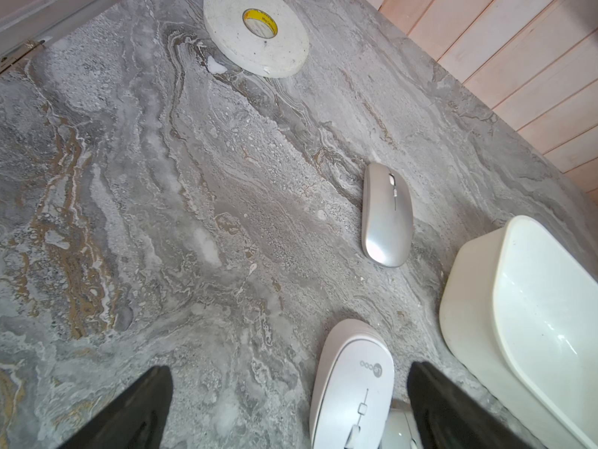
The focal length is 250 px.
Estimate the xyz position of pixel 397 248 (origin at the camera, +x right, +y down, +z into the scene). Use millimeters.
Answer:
(95, 22, 247)

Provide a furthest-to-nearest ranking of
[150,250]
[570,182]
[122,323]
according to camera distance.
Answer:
[570,182], [150,250], [122,323]

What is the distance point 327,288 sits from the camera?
0.742 ft

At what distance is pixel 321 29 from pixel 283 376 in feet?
1.28

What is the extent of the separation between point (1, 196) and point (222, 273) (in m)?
0.15

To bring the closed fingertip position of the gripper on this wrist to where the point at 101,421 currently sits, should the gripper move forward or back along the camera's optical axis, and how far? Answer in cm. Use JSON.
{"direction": "back", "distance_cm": 3.1}

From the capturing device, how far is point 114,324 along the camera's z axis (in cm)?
15.8

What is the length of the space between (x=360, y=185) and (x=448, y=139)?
19.5 centimetres

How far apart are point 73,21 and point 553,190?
2.253 feet

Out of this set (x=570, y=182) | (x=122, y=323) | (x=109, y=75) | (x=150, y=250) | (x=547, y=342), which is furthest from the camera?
(x=570, y=182)

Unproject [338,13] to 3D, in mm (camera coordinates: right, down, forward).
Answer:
(56, -286, 372)

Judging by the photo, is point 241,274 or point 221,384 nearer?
point 221,384

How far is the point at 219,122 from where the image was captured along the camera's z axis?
0.24m

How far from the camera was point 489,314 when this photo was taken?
0.21 metres

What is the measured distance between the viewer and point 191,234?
195 millimetres

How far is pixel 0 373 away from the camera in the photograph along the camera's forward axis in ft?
0.43

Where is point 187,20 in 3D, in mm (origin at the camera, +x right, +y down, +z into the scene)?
(-116, -199, 261)

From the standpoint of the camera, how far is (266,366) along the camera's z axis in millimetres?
186

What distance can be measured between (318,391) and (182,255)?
138mm

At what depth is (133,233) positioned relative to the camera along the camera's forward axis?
0.18 metres

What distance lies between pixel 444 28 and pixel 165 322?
55.8 cm

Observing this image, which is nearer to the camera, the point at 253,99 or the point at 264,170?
the point at 264,170

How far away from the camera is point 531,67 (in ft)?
1.40

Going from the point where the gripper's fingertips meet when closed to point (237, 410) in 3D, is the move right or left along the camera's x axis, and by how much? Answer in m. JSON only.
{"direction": "left", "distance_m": 0.039}

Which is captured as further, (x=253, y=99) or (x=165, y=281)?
(x=253, y=99)

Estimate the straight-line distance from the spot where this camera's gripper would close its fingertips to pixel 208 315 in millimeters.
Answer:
108

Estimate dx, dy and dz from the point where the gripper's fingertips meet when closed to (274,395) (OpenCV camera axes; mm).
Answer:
(-15, 65, 88)
